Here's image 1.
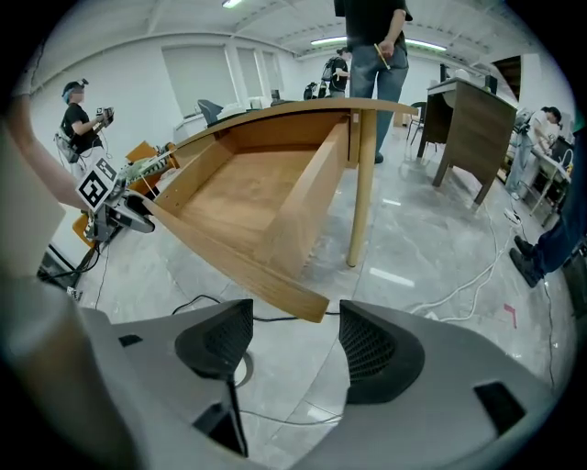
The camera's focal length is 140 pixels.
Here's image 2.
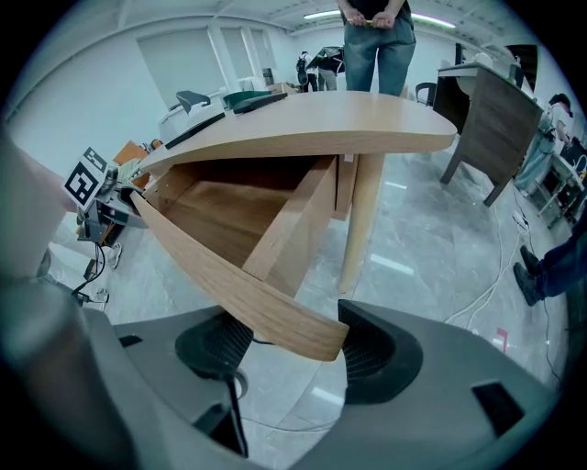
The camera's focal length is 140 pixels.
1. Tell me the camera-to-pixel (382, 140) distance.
6.7 centimetres
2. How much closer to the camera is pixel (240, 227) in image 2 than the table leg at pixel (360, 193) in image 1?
14.5 centimetres
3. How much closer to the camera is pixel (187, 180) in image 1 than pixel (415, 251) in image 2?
15.0 centimetres
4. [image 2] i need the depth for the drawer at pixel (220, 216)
15.8 centimetres
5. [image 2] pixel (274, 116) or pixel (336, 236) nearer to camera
pixel (274, 116)
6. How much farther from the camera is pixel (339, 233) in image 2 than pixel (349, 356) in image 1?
47.0 centimetres
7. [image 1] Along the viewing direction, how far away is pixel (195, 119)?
158.6 centimetres
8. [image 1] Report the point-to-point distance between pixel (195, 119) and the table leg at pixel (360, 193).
276.3 centimetres
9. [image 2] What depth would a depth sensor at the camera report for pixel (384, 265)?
43.1 centimetres
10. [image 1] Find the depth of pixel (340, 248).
50.5 centimetres
